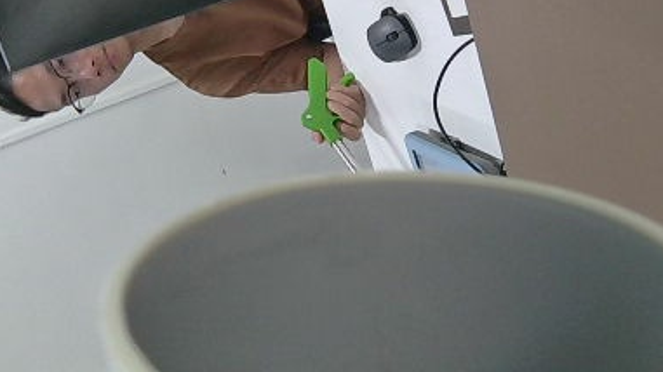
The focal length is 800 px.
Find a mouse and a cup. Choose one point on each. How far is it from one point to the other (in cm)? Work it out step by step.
Mouse: pixel (392, 37), depth ≈ 105.4 cm
Cup: pixel (404, 341), depth ≈ 14.9 cm
Offset in the image plane ≈ 13.5 cm
Depth offset = 105.4 - 14.9 = 90.5 cm
Total distance = sqrt(offset in the image plane^2 + depth offset^2) = sqrt(13.5^2 + 90.5^2) = 91.5 cm
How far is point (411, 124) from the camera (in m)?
1.19
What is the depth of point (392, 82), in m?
1.20
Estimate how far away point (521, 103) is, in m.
0.64
